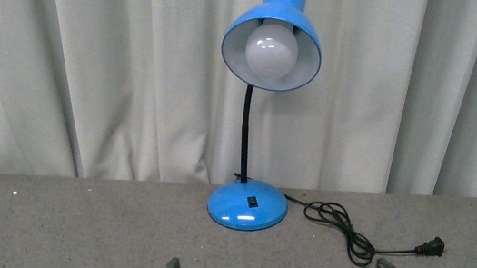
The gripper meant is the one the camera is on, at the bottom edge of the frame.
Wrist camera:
Question: How big is the gap between the gripper tips and the blue desk lamp in cm?
Answer: 34.1 centimeters

